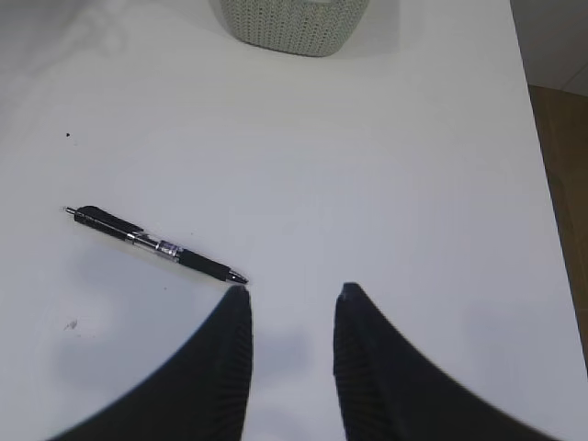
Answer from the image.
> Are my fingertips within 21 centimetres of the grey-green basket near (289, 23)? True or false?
False
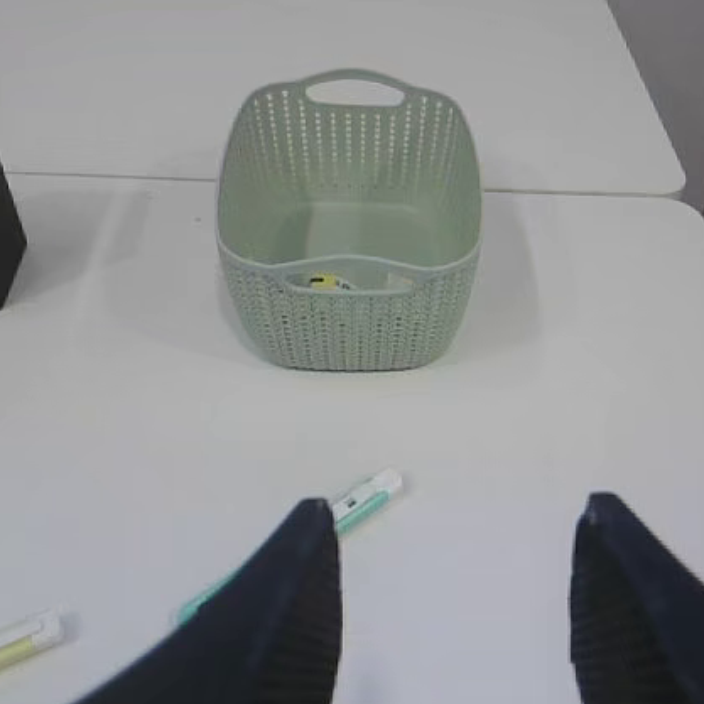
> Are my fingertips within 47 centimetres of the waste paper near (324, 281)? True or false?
True
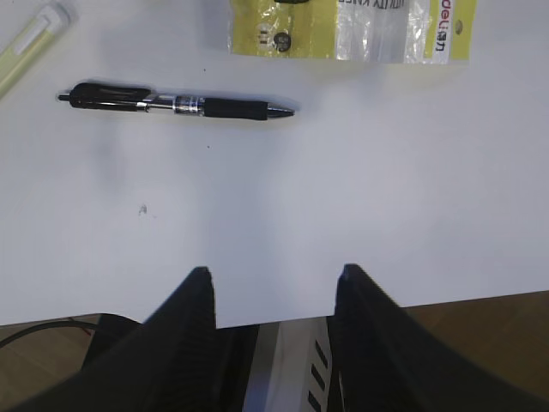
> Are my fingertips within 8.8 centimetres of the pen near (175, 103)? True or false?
False
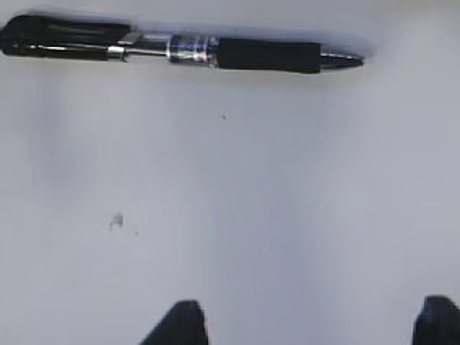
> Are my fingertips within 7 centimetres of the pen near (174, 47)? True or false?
False
